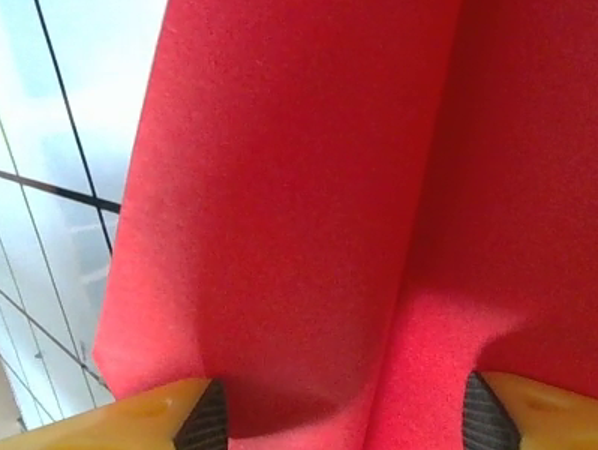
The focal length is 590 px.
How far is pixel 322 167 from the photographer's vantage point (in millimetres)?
81

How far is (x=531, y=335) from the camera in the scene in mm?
81

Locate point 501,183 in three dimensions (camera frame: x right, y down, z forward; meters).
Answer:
(0.027, -0.006, 0.078)

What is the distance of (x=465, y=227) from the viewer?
84 millimetres

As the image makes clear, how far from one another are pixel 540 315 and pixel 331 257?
30 millimetres

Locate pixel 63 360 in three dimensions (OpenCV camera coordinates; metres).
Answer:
(-0.136, 0.078, 0.356)

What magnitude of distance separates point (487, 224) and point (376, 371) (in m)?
0.031

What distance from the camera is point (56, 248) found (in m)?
0.277

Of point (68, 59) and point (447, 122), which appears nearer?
point (447, 122)

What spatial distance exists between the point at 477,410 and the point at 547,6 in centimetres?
5.9

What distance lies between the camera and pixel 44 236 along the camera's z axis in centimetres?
28.7

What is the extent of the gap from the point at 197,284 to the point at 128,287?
0.039ft

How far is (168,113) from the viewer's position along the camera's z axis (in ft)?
0.273

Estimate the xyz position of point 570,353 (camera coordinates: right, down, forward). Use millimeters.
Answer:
(36, 17, 78)

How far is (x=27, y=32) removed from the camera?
0.205 metres

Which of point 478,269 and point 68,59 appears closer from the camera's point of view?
point 478,269

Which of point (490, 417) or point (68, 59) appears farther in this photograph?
point (68, 59)

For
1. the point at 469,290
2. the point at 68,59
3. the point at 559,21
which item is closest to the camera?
the point at 559,21

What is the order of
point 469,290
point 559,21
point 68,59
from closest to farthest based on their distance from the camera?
point 559,21 < point 469,290 < point 68,59

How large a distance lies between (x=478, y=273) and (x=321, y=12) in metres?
0.043

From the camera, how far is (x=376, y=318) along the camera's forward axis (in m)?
0.090

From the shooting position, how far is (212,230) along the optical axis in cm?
8.6
